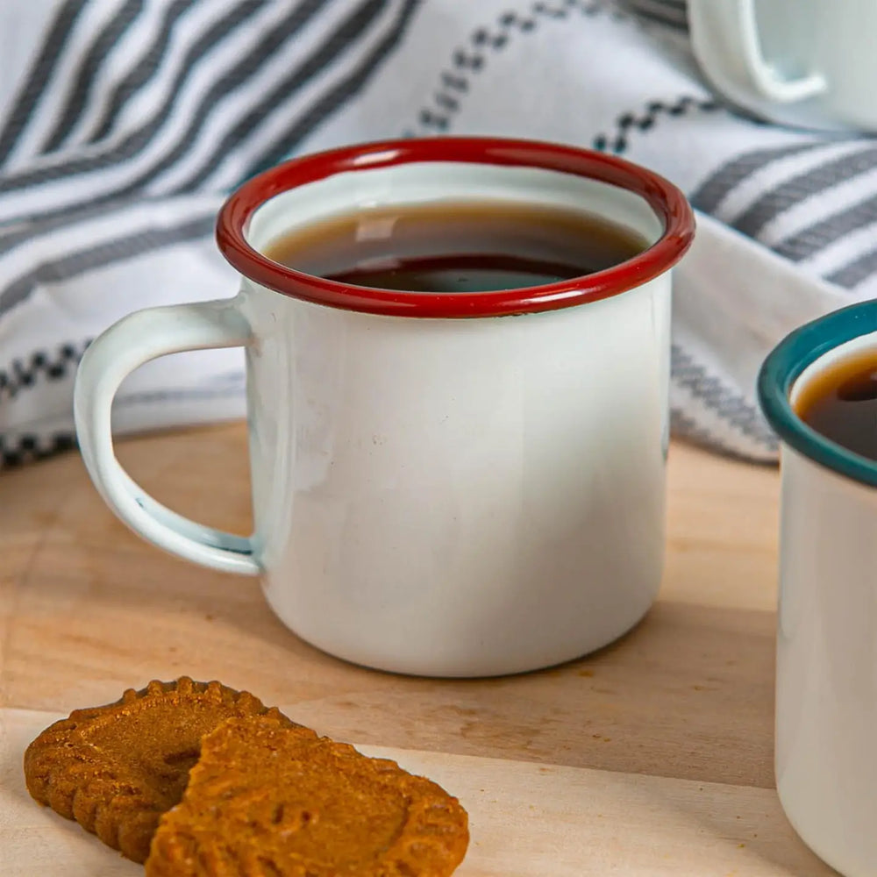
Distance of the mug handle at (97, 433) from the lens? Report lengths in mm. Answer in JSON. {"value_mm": 339}
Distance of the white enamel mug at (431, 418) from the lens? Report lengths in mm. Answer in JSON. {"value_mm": 325}
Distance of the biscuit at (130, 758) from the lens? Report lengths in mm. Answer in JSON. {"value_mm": 320}
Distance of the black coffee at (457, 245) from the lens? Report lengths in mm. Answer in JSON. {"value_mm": 365}
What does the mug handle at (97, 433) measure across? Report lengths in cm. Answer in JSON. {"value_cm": 3.0}
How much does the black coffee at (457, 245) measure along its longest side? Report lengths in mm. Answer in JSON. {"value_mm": 63}
